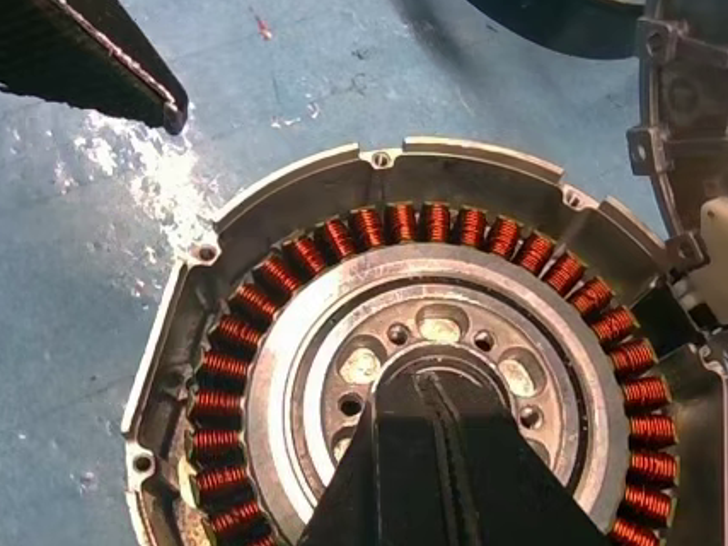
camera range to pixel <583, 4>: 15 centimeters
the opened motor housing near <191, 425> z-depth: 11 centimeters
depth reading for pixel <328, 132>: 16 centimeters
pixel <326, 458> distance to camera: 10 centimeters
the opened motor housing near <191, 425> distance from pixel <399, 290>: 4 centimeters
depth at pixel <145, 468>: 10 centimeters
